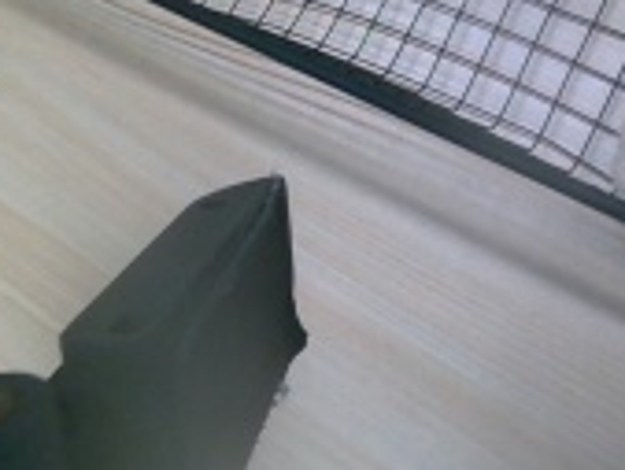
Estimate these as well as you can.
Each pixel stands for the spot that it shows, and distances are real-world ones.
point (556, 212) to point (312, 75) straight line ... 9 centimetres
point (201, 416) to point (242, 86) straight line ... 21 centimetres
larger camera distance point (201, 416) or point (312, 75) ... point (312, 75)
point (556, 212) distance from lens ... 21 centimetres
